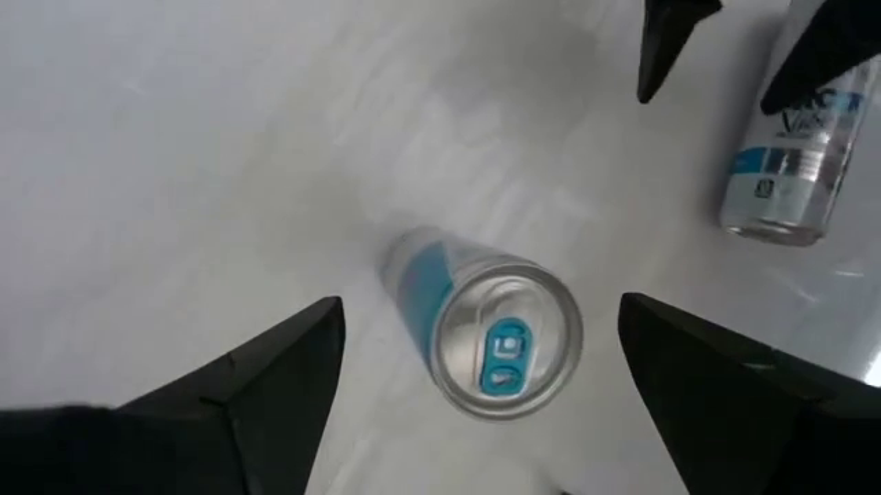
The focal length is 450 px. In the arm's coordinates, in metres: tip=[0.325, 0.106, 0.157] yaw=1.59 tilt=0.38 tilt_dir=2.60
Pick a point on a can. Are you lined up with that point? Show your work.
Can: pixel (490, 314)
Going straight down, the gripper lands at: (446, 302)
Offset right in the picture ≈ 0.014 m
Offset up in the picture ≈ -0.003 m
Picture right, in the arm's axes = (cos(yaw), sin(yaw)) = (cos(1.59), sin(1.59)) = (-0.019, 1.000)
Picture up, in the arm's axes = (-sin(yaw), cos(yaw)) = (-1.000, -0.019)
Move = offset right × picture right + offset up × picture up = 0.014 × (-0.019, 1.000) + (-0.003) × (-1.000, -0.019) = (0.003, 0.014) m
Target = tip + move = (0.325, 0.106) + (0.003, 0.014) = (0.328, 0.120) m
Length of the move = √(0.003² + 0.014²) = 0.014 m
Lined up (within 0.02 m)? 0.014 < 0.02, so yes
